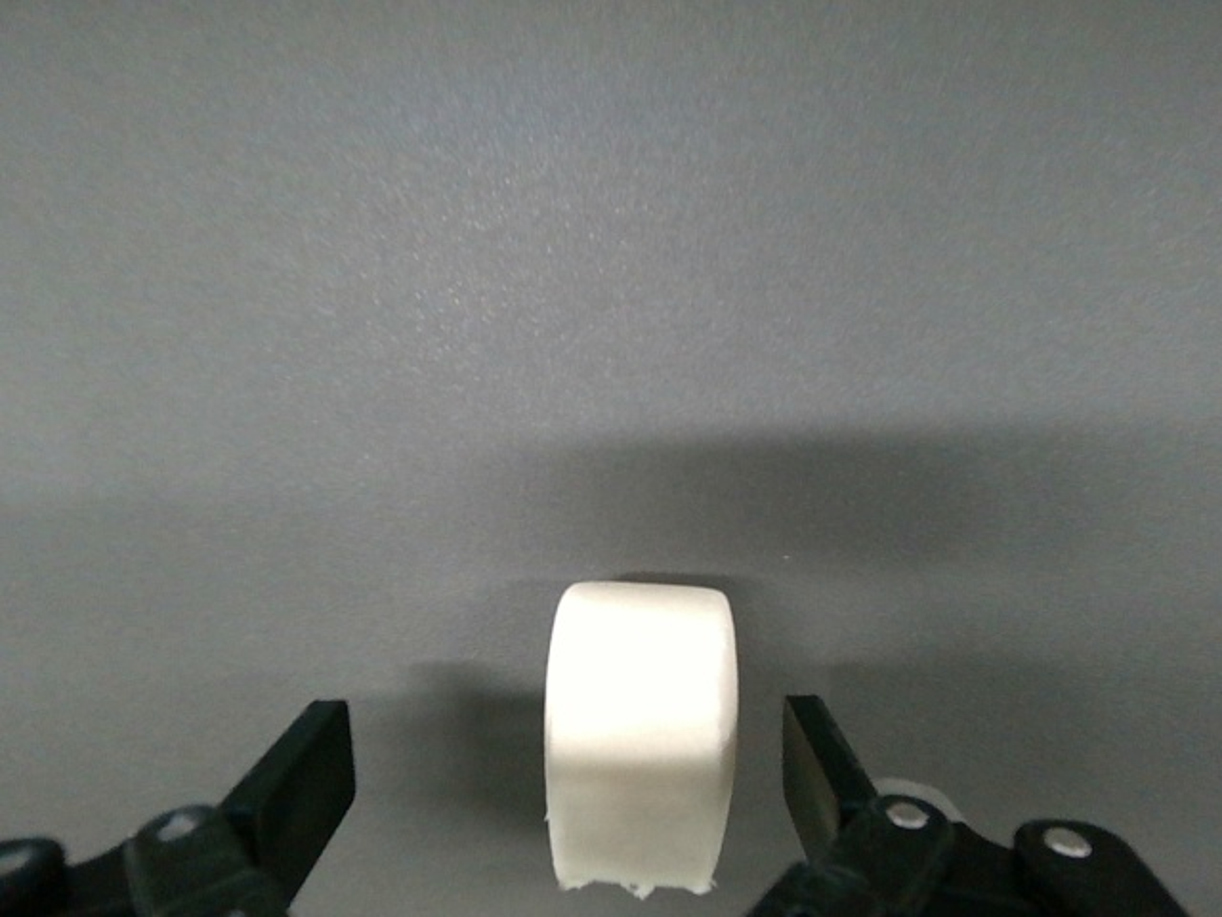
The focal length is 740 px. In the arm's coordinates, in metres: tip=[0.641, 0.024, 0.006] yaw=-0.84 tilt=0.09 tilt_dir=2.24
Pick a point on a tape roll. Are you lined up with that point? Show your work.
Tape roll: pixel (642, 755)
Where the gripper would land: (570, 746)
Error right in the picture: about 0.017 m
Error up in the picture: about 0.010 m
Picture right, in the arm's axes = (cos(yaw), sin(yaw)) = (cos(-0.84), sin(-0.84)) = (0.667, -0.745)
Picture up, in the arm's axes = (-sin(yaw), cos(yaw)) = (0.745, 0.667)
Move = error right * picture right + error up * picture up = 0.017 * (0.667, -0.745) + 0.010 * (0.745, 0.667) = (0.019, -0.006) m
Target = tip + move = (0.641, 0.024) + (0.019, -0.006) = (0.660, 0.018) m
Distance to move = sqrt(0.019^2 + (-0.006)^2) = 0.01992 m
Lined up (within 0.02 m)? 0.01992 < 0.02, so yes
